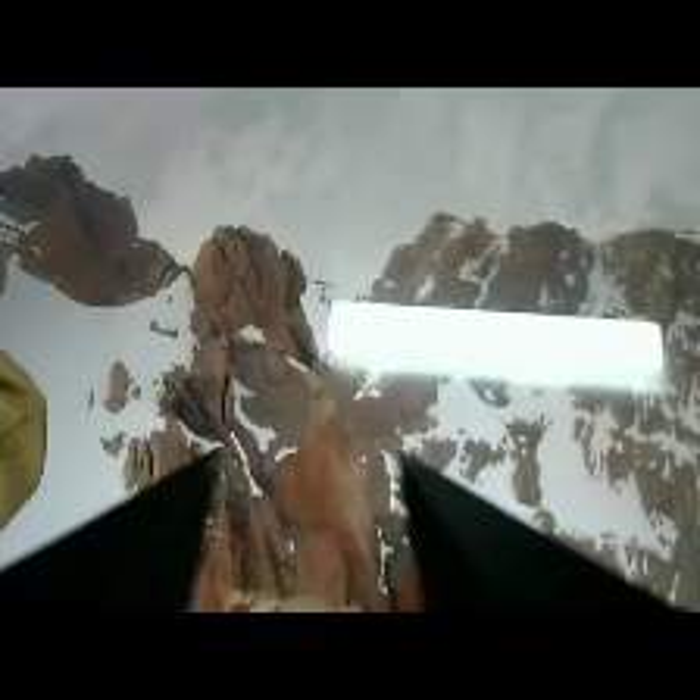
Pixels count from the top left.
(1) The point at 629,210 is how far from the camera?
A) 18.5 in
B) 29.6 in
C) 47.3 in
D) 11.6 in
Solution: A
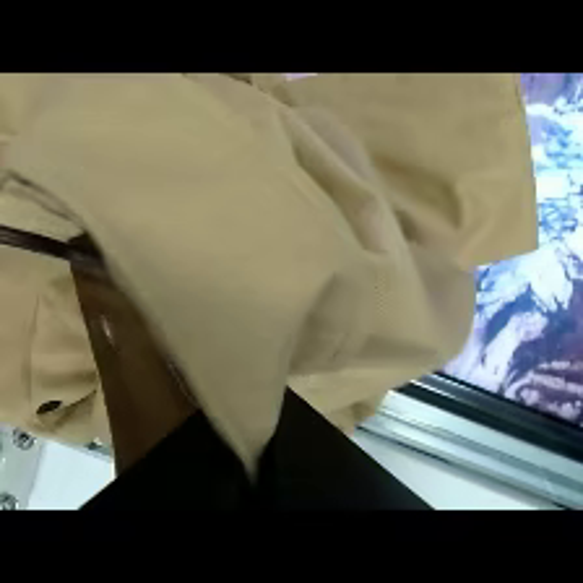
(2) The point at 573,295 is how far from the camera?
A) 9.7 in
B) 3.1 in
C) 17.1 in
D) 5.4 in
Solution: C
